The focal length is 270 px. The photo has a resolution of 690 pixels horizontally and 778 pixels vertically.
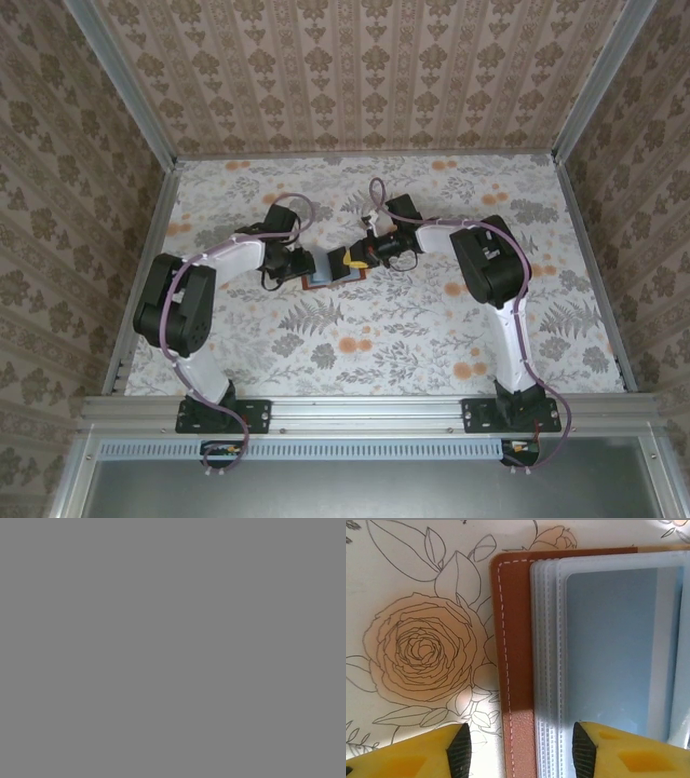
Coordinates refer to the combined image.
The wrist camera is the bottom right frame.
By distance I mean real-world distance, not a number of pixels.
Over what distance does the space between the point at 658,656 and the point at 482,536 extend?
0.285 ft

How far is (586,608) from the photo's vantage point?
0.322 ft

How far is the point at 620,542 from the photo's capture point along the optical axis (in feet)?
0.340

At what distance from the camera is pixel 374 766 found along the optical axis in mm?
65

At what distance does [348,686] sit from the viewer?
0.296 ft

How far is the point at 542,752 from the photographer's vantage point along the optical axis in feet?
0.366

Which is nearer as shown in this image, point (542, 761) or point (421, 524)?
point (421, 524)

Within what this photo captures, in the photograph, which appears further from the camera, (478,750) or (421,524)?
(478,750)

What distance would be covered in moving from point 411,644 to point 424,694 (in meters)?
0.019

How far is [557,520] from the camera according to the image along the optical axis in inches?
3.71

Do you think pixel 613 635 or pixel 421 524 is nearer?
pixel 421 524

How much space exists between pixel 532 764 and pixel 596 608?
7.0 cm

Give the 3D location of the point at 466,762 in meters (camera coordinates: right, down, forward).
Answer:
(-0.017, 0.036, 0.089)

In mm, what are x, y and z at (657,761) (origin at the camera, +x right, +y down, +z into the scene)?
(35, 28, 69)

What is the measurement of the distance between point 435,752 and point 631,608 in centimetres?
8.5

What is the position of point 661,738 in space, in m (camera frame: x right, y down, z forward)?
(0.067, 0.042, 0.129)

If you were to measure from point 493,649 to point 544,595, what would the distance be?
0.027 m

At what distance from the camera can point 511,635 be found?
9.8cm

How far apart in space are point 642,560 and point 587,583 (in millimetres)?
25

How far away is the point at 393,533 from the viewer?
81 mm

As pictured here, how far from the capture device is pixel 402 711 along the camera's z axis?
0.098m
